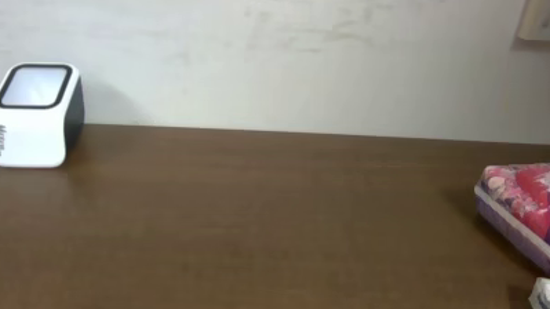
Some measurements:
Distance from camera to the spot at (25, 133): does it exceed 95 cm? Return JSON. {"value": false}
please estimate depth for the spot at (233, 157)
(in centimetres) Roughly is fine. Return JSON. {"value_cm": 55}
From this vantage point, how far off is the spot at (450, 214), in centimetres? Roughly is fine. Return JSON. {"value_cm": 47}
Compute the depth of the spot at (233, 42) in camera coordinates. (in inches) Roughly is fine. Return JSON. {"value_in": 23}
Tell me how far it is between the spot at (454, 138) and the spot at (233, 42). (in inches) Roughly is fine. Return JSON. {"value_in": 13}
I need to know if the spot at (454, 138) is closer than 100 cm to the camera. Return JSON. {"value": true}
